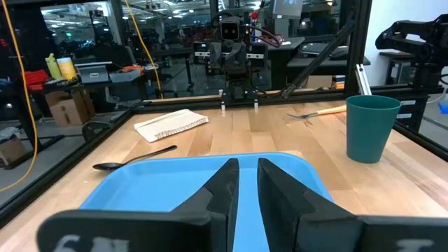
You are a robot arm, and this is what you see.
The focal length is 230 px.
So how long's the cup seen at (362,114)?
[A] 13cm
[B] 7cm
A

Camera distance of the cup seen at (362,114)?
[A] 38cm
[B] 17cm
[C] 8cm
A

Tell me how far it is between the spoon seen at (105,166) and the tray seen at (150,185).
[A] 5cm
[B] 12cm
B

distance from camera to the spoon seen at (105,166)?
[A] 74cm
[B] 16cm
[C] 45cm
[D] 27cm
C

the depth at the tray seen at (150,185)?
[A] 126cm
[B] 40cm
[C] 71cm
B

